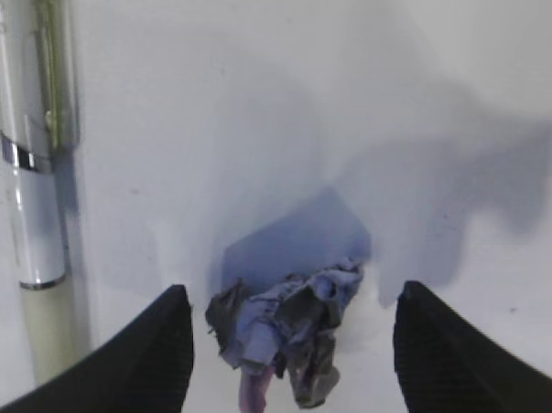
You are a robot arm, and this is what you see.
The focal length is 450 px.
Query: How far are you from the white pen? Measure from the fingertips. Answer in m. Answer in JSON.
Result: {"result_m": 0.081}
